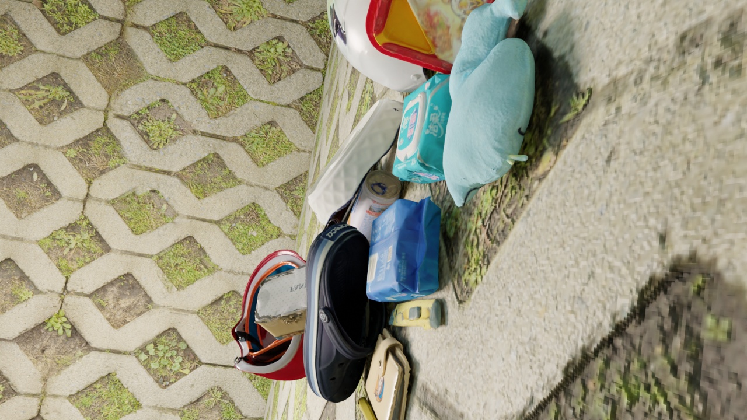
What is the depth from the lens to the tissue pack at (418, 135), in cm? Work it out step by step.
Edge pixels: (437, 72), (427, 183)
Actual span across the view ≈ 11.3 cm
Span in the image = √((437 − 427)² + (183 − 72)²) = 111 px
Focal length ≈ 540 px
Depth = focal length × actual span ÷ span in the image = 540 × 11.3 ÷ 111 = 55.0 cm
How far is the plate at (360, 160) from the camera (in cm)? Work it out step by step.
Edge pixels: (401, 101), (314, 212)
Actual span across the view ≈ 19.7 cm
Span in the image = √((401 − 314)² + (212 − 101)²) = 141 px
Depth = focal length × actual span ÷ span in the image = 540 × 19.7 ÷ 141 = 75.4 cm
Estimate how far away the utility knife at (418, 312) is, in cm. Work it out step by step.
Edge pixels: (391, 314), (442, 314)
Actual span across the view ≈ 5.3 cm
Span in the image = 442 − 391 = 51 px
Depth = focal length × actual span ÷ span in the image = 540 × 5.3 ÷ 51 = 56.1 cm
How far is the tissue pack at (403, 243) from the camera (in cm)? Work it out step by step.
Edge pixels: (403, 199), (403, 301)
Actual span across the view ≈ 10.5 cm
Span in the image = 301 − 199 = 102 px
Depth = focal length × actual span ÷ span in the image = 540 × 10.5 ÷ 102 = 55.6 cm
